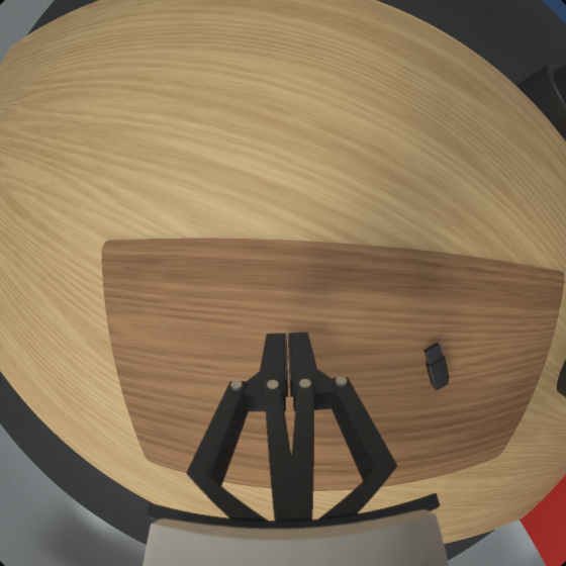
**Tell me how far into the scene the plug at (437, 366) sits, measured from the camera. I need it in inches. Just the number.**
5.7

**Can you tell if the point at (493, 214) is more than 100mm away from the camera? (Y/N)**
Y

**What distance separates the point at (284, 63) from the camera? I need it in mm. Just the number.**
127

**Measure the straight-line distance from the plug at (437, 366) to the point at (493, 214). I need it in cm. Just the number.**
12.2

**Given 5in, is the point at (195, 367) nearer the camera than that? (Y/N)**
N

